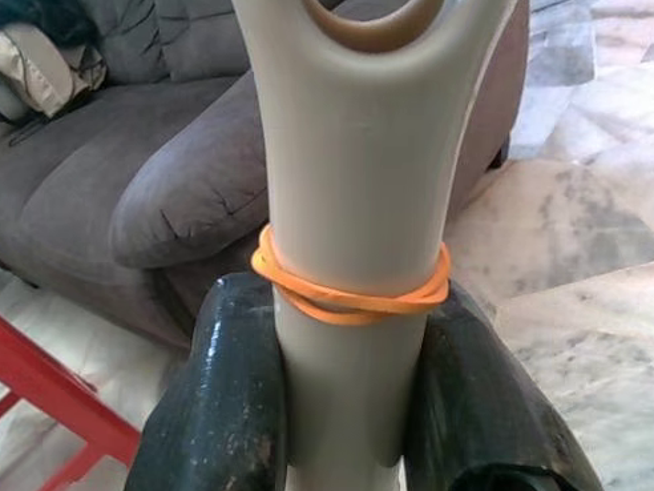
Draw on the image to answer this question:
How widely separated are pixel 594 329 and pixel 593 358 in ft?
0.19

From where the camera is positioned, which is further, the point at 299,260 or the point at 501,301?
the point at 501,301

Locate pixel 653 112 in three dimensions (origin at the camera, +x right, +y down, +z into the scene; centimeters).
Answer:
(75.8, -30.8, 130.7)

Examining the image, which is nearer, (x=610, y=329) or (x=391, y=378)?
(x=391, y=378)

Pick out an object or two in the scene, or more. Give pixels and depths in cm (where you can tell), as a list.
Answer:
- orange rubber band [352,301]
- beige handle [356,209]: 5.9 cm

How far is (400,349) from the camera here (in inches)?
2.71

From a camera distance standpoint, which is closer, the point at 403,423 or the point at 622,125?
the point at 403,423

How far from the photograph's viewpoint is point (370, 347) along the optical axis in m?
0.07

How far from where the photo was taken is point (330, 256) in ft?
0.20

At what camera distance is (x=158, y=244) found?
63.0 centimetres

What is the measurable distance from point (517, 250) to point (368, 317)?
1.11 meters

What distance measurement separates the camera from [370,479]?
0.09 meters

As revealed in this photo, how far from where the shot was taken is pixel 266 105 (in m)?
0.06

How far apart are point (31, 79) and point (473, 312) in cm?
149.7

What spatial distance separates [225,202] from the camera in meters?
0.60

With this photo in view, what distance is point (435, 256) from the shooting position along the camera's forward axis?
0.07 metres

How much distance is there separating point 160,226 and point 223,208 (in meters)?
0.08

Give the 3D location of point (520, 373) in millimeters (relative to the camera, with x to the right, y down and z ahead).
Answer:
(25, 17, 71)
